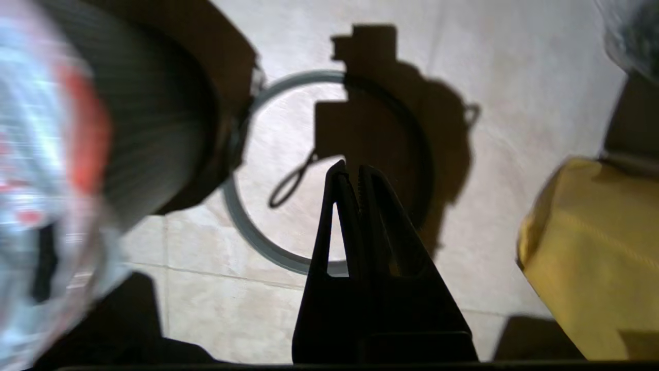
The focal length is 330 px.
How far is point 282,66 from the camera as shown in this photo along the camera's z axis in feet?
1.229

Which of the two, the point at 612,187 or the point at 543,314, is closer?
the point at 612,187

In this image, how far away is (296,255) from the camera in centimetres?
44.5

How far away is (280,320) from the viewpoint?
1.579 ft

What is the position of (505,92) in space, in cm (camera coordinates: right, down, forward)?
(20.0, -10.8, 37.1)

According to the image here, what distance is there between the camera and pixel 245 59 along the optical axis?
14.73 inches

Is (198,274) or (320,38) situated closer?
(320,38)

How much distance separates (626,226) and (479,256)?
0.166 metres

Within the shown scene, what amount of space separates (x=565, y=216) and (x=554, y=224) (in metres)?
0.017

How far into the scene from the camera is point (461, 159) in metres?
0.396

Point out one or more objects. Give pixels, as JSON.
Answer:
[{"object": "grey hoop", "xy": [247, 226]}]

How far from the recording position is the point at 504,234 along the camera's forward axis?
424 mm

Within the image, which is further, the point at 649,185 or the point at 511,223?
the point at 511,223

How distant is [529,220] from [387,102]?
0.234 metres

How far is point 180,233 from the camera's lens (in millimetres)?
443

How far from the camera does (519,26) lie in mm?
348

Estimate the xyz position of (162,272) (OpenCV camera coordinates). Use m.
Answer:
(-0.232, 0.118, 0.463)

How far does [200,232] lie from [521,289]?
44.4 centimetres
